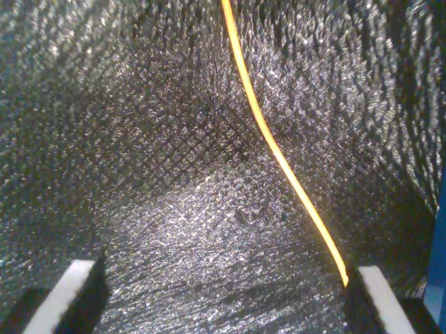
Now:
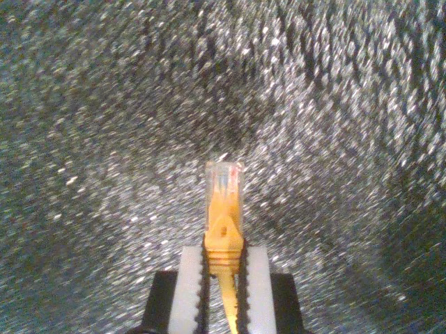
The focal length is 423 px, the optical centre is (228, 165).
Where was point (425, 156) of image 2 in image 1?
[373, 121]
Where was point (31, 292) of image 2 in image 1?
[27, 217]
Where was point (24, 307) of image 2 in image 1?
[20, 231]
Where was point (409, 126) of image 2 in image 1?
[359, 93]
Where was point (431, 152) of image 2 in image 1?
[379, 118]
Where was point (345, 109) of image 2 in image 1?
[306, 75]
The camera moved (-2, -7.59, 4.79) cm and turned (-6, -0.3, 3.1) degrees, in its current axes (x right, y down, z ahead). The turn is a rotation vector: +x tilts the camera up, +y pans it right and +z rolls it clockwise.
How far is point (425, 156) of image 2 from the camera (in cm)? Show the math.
Same point in image 1: (373, 121)
Lens distortion: small
Corrected for the turn = (373, 121) rotated by (6, 0.3, -3.1) degrees = (374, 67)
Disparity in y = 67 - 156 = -89 px
Pixels from centre = 67 - 165 = -98 px
Depth = (focal length · move down - pixels from centre · move ahead) / disparity = (423 · (-7.59) - (-98) · 4.79) / (-89) = (-3210.57 - (-469.42)) / (-89) = -2741.15 / (-89) = 30.8 cm
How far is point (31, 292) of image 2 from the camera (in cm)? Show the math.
Same point in image 1: (27, 217)
Lens distortion: small
Corrected for the turn = (27, 217) rotated by (6, 0.3, -3.1) degrees = (33, 183)
Disparity in y = 183 - 292 = -109 px
Pixels from centre = 183 - 165 = 18 px
Depth = (focal length · move down - pixels from centre · move ahead) / disparity = (423 · (-7.59) - 18 · 4.79) / (-109) = (-3210.57 - 86.22) / (-109) = -3296.79 / (-109) = 30.2 cm
